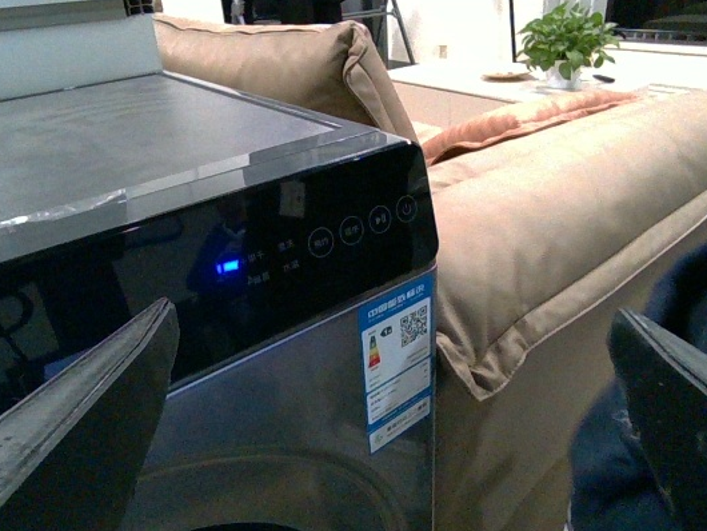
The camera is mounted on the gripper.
Question: fingers to the washing machine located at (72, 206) how far
Report lengths in cm. Leave out the unit.
Answer: 23.0

